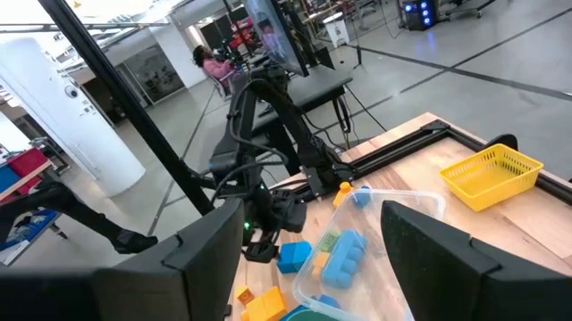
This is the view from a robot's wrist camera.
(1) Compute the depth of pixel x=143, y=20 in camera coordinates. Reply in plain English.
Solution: It's roughly 503 cm from the lens.
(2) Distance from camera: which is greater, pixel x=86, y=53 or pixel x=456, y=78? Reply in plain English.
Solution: Pixel x=456, y=78 is farther.
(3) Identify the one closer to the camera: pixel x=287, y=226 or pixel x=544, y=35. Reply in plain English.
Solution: pixel x=287, y=226
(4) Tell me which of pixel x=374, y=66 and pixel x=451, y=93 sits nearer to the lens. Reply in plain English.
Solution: It looks like pixel x=451, y=93 is nearer.
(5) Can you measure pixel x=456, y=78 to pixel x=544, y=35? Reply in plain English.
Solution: About 95 cm apart.
